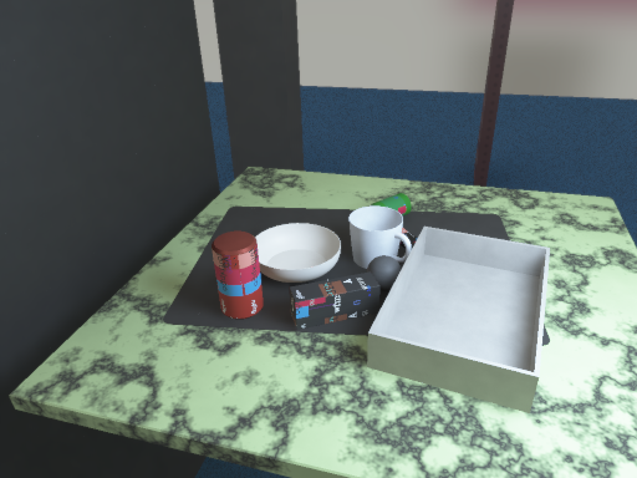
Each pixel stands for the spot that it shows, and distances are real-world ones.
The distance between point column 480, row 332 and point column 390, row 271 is 161 mm.
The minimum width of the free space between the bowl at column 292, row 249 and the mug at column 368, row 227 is 21 mm.
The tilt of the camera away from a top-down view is 60 deg.
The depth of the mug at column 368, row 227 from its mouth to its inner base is 76 mm.
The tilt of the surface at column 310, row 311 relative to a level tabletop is 90 deg.
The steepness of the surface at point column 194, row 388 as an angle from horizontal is 0 deg.
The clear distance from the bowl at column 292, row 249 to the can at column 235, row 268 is 26 mm.
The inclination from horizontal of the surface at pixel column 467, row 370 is 90 deg.
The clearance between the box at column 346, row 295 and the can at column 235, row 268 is 46 mm.
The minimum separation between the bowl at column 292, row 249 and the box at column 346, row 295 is 45 mm.
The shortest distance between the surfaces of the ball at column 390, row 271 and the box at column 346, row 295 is 10 mm.
